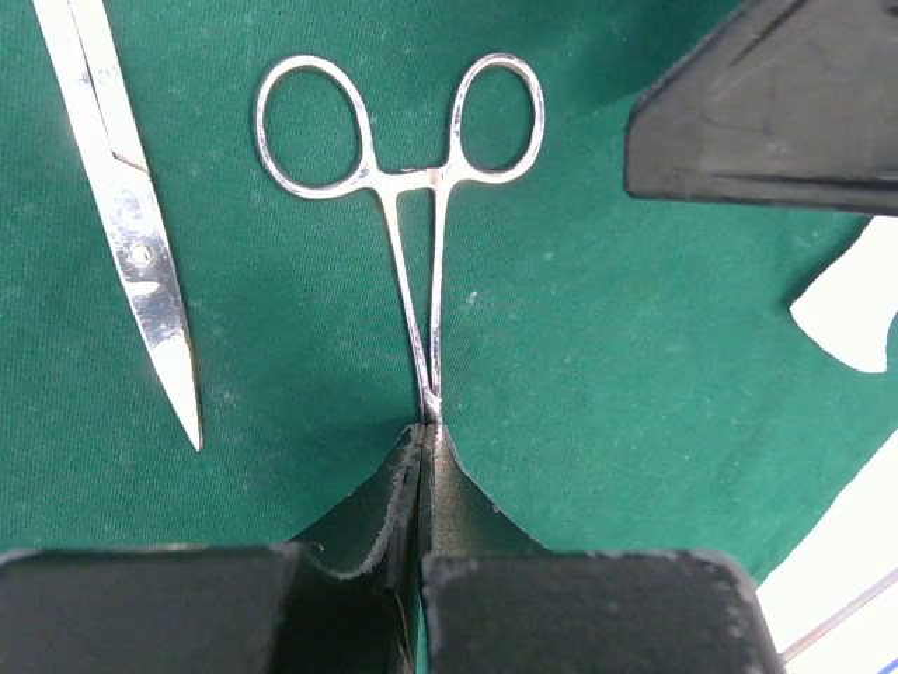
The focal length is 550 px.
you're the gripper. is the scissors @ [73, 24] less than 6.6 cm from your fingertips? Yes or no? no
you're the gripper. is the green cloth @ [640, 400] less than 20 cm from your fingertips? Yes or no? yes
